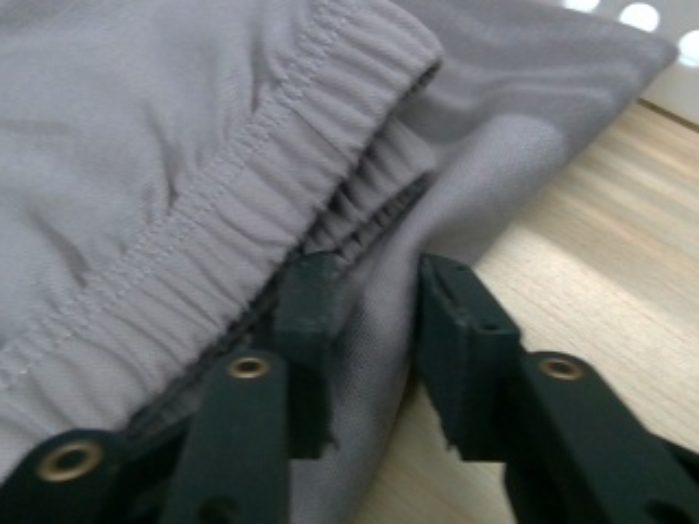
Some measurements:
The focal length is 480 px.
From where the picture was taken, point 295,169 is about 0.101 m away.
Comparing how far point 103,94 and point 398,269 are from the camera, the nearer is point 398,269.
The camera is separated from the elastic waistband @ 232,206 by 0.101 m.
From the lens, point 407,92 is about 0.102 m away.
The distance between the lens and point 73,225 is 0.105 m.
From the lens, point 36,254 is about 0.098 m away.
